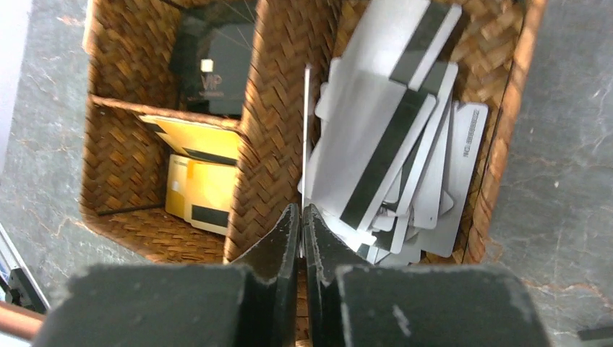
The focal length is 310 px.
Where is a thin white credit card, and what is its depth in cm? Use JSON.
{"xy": [435, 240], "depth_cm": 17.5}
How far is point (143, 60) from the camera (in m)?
0.250
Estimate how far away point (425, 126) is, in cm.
16.8
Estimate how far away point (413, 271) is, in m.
0.034
